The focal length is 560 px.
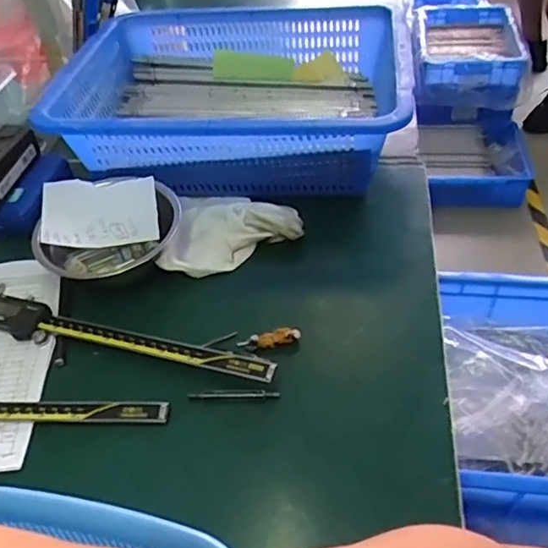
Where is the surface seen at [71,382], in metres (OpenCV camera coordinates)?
(-0.160, 0.086, 0.448)

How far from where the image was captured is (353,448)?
397mm

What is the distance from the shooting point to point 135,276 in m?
0.52

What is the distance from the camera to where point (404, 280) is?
0.47 metres

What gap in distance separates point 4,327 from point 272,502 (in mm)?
266

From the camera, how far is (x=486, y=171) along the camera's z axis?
1423 mm

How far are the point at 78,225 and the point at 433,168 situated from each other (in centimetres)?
128.4

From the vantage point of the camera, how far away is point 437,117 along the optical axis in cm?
150.4

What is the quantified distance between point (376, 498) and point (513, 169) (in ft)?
4.07

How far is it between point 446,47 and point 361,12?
1.10 metres

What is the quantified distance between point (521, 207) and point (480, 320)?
2.419 feet

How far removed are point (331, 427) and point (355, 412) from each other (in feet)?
0.07

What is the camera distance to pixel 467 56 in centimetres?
141.7

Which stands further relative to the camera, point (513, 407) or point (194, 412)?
point (513, 407)

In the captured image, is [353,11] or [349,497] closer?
[349,497]

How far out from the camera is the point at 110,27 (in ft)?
2.12

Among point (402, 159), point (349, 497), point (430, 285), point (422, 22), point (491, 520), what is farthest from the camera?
point (422, 22)

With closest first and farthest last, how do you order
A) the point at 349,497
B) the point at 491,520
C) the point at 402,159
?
1. the point at 349,497
2. the point at 402,159
3. the point at 491,520

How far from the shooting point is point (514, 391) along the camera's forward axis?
0.68m

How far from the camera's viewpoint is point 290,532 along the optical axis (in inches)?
15.31

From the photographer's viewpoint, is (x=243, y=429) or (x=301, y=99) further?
(x=301, y=99)

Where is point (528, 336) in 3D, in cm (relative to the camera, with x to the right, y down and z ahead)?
(33.1, 8.1, 72.6)

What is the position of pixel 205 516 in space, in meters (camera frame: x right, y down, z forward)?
(-0.048, 0.170, 0.396)
